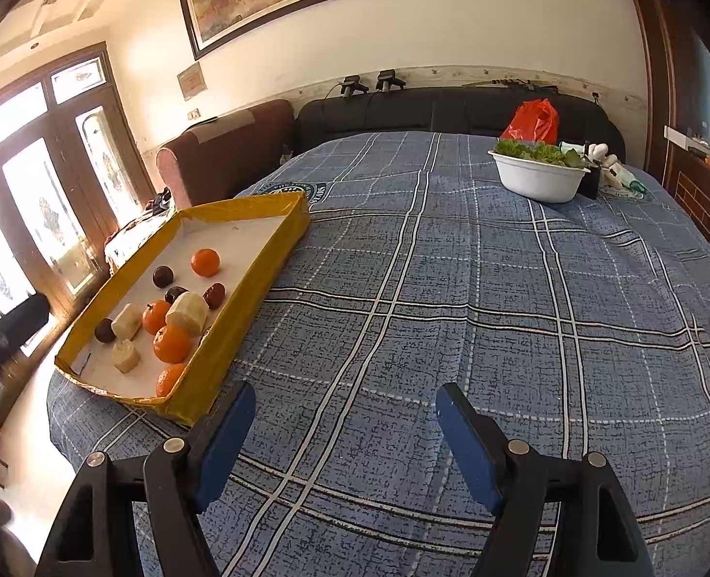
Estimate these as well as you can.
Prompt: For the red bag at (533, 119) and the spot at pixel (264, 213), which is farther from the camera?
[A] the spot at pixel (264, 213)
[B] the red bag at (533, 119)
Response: [B]

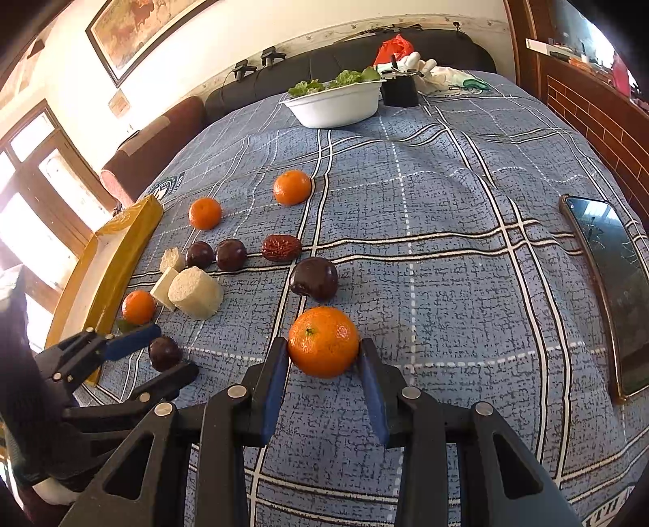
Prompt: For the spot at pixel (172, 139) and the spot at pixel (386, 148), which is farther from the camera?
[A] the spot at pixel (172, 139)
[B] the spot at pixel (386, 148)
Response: [A]

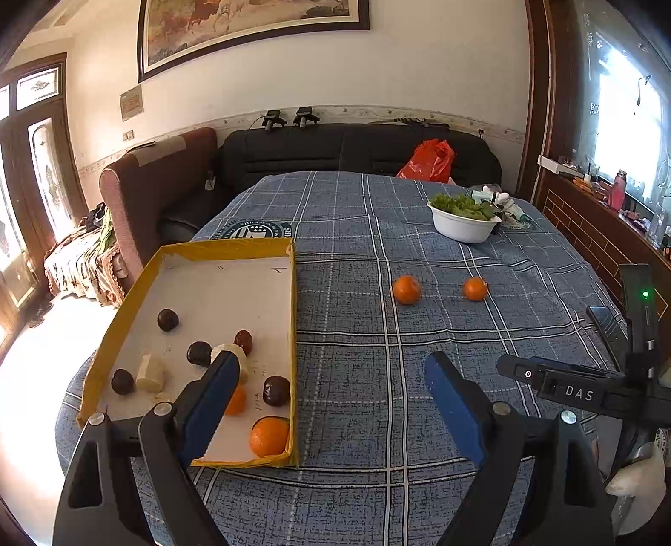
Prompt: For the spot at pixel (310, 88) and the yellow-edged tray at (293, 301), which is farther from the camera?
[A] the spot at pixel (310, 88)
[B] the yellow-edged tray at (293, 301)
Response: [A]

